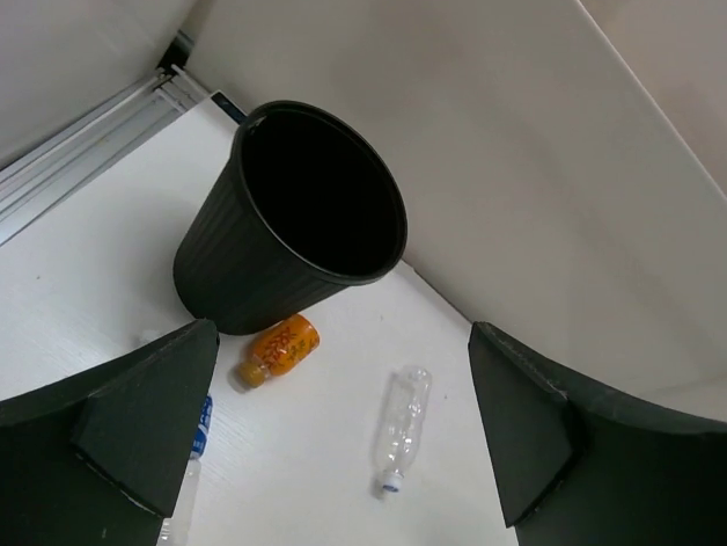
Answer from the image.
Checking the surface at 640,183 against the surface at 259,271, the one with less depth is the surface at 259,271.
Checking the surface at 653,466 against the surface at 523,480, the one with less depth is the surface at 653,466.
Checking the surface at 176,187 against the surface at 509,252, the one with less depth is the surface at 176,187.
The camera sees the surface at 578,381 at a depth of 9.2 centimeters.
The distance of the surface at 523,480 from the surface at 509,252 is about 85.4 centimeters.
